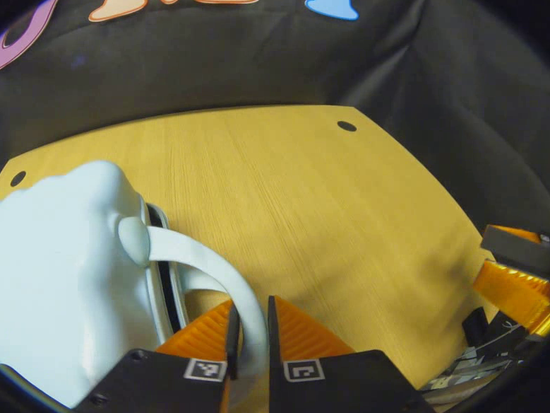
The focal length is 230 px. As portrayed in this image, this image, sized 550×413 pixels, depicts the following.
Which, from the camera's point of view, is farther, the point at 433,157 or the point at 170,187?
the point at 433,157

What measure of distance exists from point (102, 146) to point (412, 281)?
67.4 cm

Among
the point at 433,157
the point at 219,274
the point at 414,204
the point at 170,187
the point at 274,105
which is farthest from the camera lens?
the point at 433,157

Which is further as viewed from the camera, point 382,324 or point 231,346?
point 382,324

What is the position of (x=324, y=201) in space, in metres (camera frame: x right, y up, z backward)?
(0.082, 0.009, -0.367)

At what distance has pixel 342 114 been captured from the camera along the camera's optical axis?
639 mm

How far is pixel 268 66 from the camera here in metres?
0.468

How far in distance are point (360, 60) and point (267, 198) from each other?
1.861 ft

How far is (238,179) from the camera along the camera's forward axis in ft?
1.213

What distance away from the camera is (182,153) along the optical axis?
1.302ft

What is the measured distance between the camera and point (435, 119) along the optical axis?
0.650m

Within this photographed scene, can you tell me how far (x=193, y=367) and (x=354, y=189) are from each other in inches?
15.71

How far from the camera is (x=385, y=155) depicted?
0.513 meters

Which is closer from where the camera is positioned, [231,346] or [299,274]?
[231,346]

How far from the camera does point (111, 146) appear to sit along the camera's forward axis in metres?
0.384

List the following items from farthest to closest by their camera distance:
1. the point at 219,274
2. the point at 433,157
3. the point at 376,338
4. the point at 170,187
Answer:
the point at 433,157 > the point at 170,187 > the point at 376,338 > the point at 219,274

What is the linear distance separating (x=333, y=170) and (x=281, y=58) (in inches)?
14.08

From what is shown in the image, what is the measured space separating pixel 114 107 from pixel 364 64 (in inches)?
27.49

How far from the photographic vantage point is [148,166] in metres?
0.360

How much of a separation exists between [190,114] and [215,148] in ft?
0.626

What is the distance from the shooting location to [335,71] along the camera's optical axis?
530mm

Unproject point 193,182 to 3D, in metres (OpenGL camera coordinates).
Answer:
(-0.134, 0.046, -0.351)

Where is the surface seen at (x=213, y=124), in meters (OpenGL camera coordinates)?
(-0.140, 0.217, -0.482)
